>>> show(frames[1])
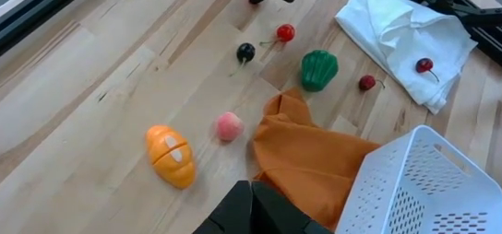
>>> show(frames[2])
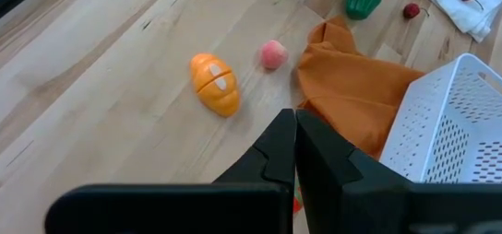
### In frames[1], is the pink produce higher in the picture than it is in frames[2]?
no

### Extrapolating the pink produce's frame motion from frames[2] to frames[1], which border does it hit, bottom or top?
bottom

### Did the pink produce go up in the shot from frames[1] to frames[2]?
yes

